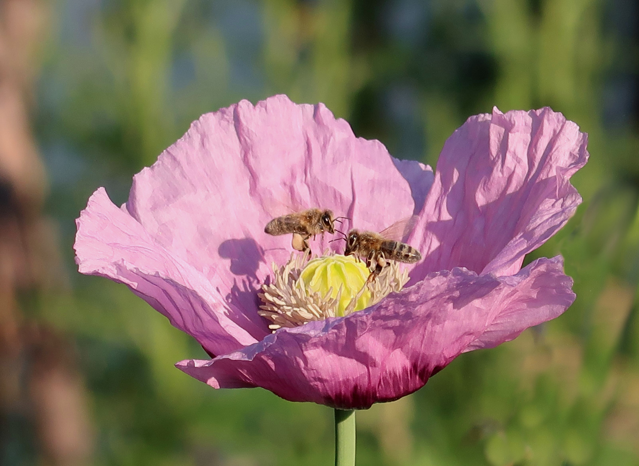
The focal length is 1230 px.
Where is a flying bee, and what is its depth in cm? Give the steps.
Position in the image: (303, 226)
Endpoints: (264, 232), (344, 217)
Size in the image = √((344 - 264)² + (232 - 217)²) = 81 px
Physical size ≈ 1.6 cm
Depth = focal length × physical size / size in the image = 1230 × 1.6 / 81 = 24.3 cm
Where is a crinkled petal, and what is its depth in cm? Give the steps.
Position in the image: (394, 337)
Endpoints: (186, 373), (570, 286)
Size in the image = √((570 - 186)² + (373 - 286)²) = 394 px
Physical size ≈ 6.2 cm
Depth = focal length × physical size / size in the image = 1230 × 6.2 / 394 = 19.4 cm
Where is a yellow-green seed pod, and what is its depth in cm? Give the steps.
Position in the image: (338, 279)
Endpoints: (306, 265), (370, 293)
Size in the image = √((370 - 306)² + (293 - 265)²) = 70 px
Physical size ≈ 1.3 cm
Depth = focal length × physical size / size in the image = 1230 × 1.3 / 70 = 22.8 cm
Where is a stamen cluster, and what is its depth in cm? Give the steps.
Position in the image: (318, 303)
Endpoints: (262, 301), (408, 279)
Size in the image = √((408 - 262)² + (301 - 279)²) = 148 px
Physical size ≈ 2.8 cm
Depth = focal length × physical size / size in the image = 1230 × 2.8 / 148 = 23.3 cm
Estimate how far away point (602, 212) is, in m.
0.234
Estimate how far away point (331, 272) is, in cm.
23.5
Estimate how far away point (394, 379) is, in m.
0.199
